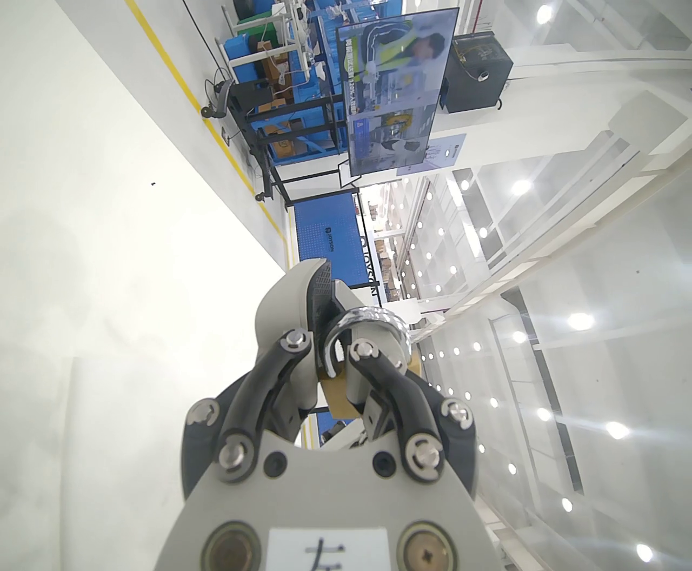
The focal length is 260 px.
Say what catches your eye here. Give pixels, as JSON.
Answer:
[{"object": "steel shackle", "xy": [374, 315]}]

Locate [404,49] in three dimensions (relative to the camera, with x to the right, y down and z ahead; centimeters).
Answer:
(47.3, -164.4, 171.3)

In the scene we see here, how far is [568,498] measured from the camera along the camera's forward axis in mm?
5837

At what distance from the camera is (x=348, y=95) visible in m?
1.972

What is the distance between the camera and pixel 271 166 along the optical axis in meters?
2.840

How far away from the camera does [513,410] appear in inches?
284.91

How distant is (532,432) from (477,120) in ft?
26.296

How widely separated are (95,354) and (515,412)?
31.255 ft

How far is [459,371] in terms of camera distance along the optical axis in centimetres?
881.1

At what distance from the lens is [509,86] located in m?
2.991

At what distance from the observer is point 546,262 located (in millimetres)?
6637

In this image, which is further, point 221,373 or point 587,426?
point 587,426

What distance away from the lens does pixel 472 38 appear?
2.640 metres

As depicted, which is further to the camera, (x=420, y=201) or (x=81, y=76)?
(x=420, y=201)

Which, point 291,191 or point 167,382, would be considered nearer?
point 167,382

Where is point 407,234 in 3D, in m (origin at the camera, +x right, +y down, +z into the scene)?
(2.466, -1.752, 8.885)

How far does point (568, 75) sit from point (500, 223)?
483.6 centimetres

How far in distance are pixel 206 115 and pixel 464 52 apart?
2775 millimetres
